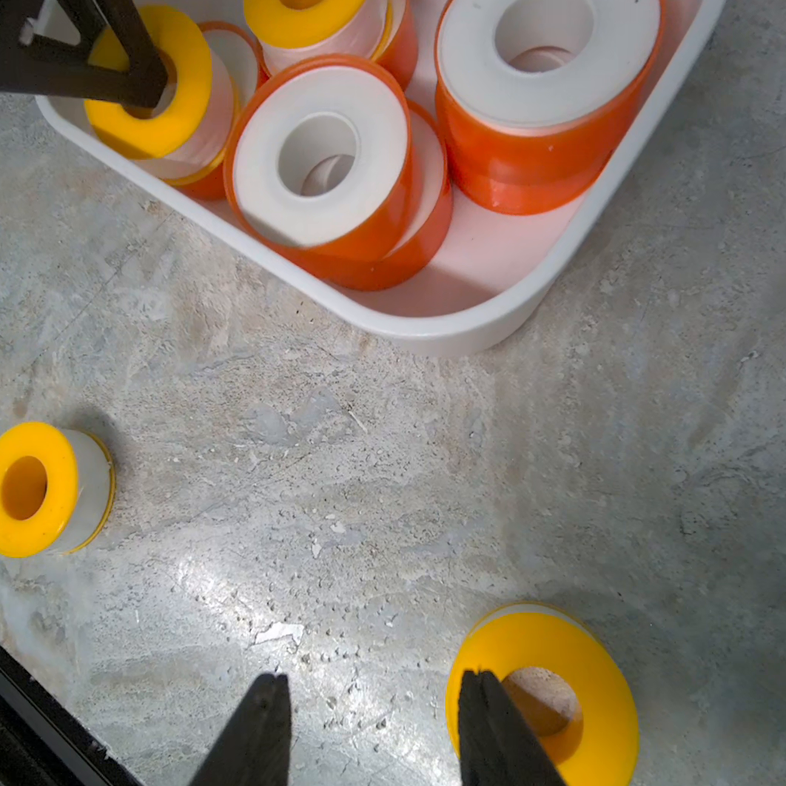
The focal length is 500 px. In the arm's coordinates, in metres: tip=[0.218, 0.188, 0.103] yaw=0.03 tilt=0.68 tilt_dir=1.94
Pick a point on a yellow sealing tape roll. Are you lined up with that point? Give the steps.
Yellow sealing tape roll: pixel (297, 8)
Where the gripper would land if lowered straight down: (434, 605)
Gap right in the image ≈ -0.050 m
Gap up in the image ≈ 0.228 m
Image right, in the arm's axes = (cos(yaw), sin(yaw)) = (cos(0.03), sin(0.03)) = (1.000, 0.030)
Image up, in the arm's axes = (-sin(yaw), cos(yaw)) = (-0.030, 1.000)
Move = gap right · image right + gap up · image up = -0.050 · (1.000, 0.030) + 0.228 · (-0.030, 1.000) = (-0.057, 0.227) m
Goal = tip + move = (0.218, 0.188) + (-0.057, 0.227) = (0.161, 0.415) m
Distance to move = √((-0.057)² + 0.227²) = 0.234 m
Lined up (within 0.02 m)? 0.234 ≥ 0.02, so no
